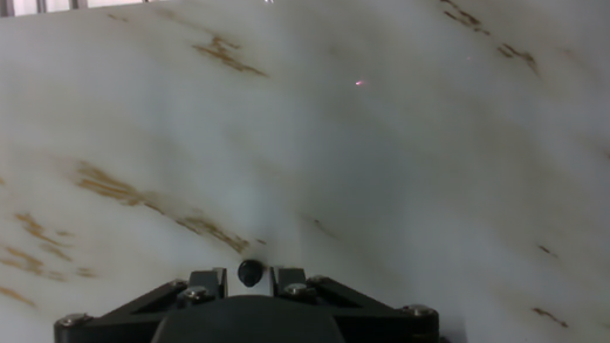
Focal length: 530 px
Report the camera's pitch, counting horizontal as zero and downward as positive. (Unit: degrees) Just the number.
83

